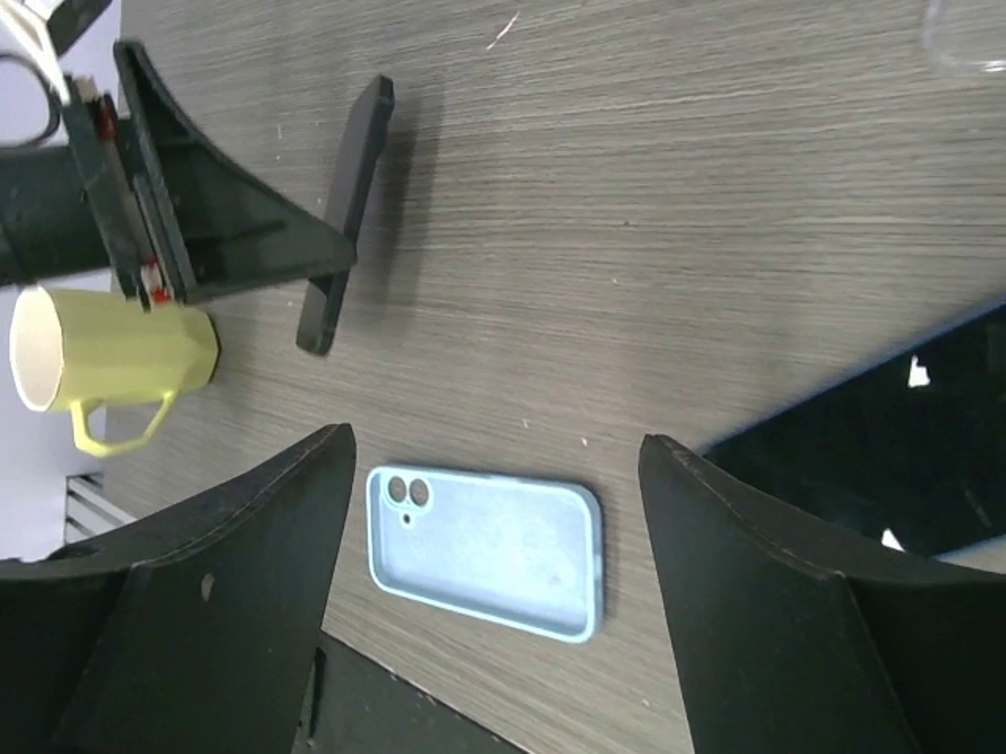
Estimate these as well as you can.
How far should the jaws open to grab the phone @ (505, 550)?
8 cm
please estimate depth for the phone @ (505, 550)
32 cm
